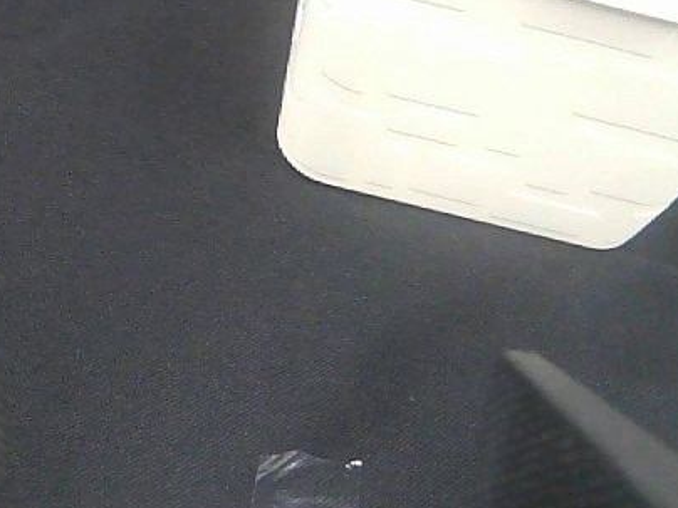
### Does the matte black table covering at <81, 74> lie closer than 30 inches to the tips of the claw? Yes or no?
yes

